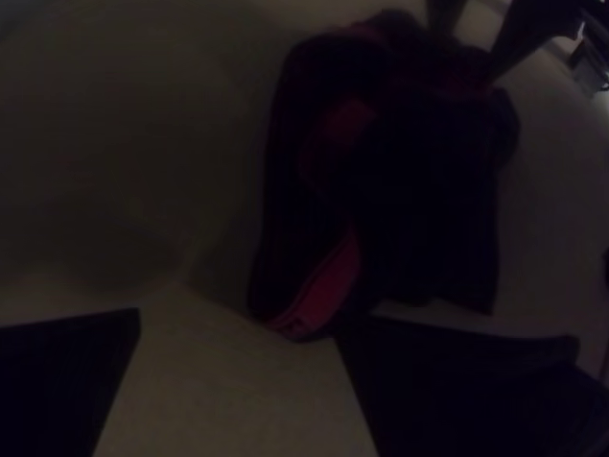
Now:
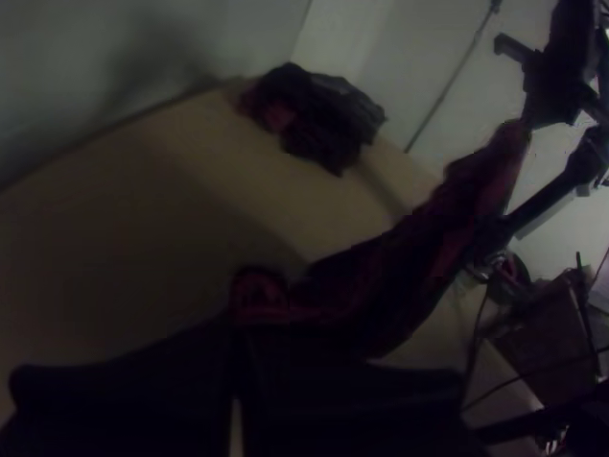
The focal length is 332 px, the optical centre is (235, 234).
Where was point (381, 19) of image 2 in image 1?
out of view
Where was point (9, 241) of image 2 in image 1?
[20, 68]
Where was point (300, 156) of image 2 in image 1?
out of view
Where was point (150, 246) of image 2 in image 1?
[215, 13]
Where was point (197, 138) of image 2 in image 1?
out of view
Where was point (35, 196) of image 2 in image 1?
[52, 19]
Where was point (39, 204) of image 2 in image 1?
[59, 22]
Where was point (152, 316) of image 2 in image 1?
[236, 81]
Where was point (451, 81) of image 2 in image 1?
out of view
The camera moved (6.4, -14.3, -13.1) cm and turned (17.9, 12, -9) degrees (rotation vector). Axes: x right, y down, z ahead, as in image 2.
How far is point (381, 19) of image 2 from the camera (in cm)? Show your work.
In image 1: out of view, so can't triangulate
Depth ≈ 120.2 cm
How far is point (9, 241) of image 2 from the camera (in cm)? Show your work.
In image 1: (20, 68)
Lens distortion: too large to triangulate
Depth ≈ 39.6 cm
